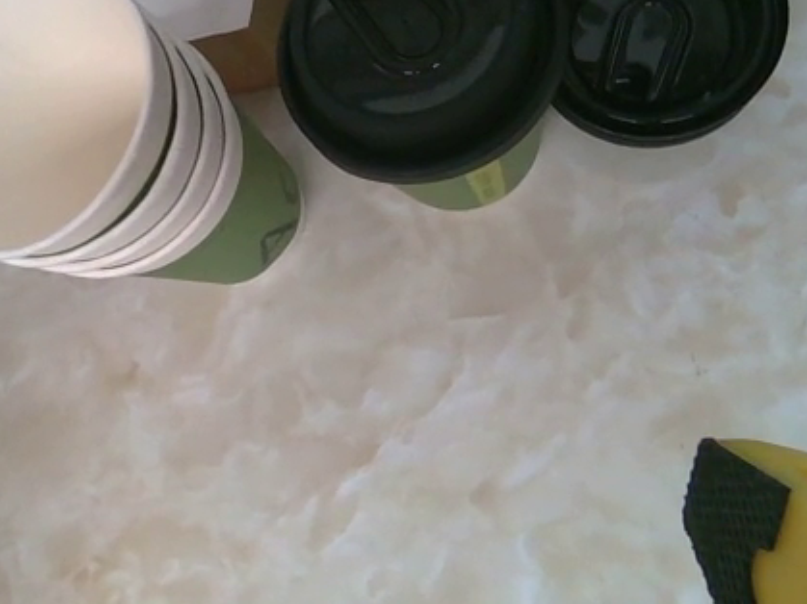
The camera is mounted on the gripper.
In a mirror-image copy of this picture, where would the loose black lid be relative to the takeout coffee: right or left?
Left.

Using column numbers that increase to the right, is the column of the takeout coffee the bigger number compared with the loose black lid?
No.

